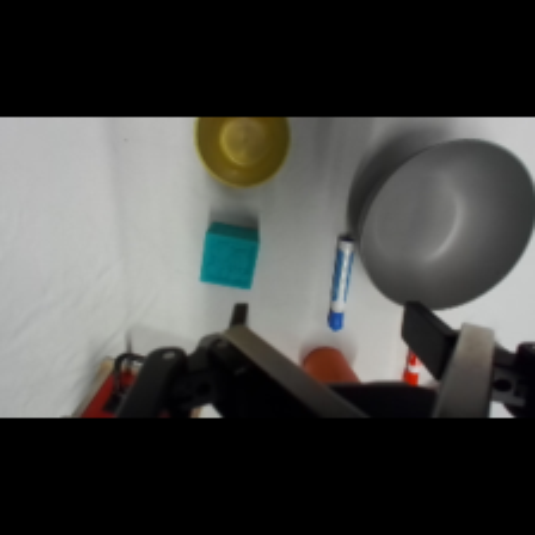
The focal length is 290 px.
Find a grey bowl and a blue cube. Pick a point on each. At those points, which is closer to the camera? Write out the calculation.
Grey bowl: pixel (454, 218), depth ≈ 34.4 cm
Blue cube: pixel (230, 254), depth ≈ 30.4 cm
Comparison: 30.4 < 34.4
Closer to the camera: blue cube
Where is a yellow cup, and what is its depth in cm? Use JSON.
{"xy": [237, 151], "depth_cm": 31.0}
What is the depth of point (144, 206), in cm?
32.9
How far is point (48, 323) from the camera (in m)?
0.376
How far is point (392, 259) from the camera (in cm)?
35.7
